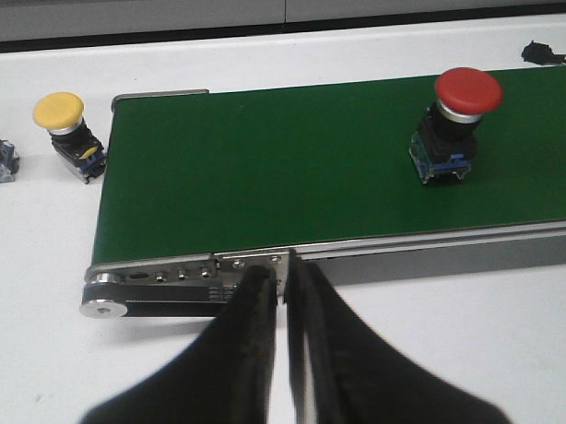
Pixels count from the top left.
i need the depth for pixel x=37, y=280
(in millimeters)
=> 356 mm.
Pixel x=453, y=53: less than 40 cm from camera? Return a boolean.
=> False
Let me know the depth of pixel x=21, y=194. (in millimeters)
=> 400 mm.
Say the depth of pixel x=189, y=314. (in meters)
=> 0.303 m.
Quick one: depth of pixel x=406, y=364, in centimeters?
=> 7.2 cm.
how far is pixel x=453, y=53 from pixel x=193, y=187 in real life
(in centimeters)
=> 35.5 cm.
